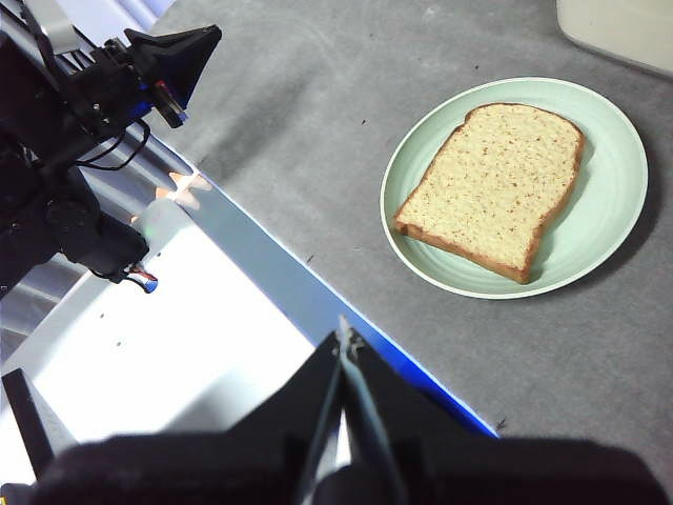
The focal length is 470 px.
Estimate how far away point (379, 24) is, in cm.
53.6
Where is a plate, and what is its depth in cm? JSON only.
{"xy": [587, 231], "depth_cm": 34.8}
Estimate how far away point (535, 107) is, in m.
0.39
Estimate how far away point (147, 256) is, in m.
0.53
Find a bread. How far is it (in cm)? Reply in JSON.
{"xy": [498, 181], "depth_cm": 37.7}
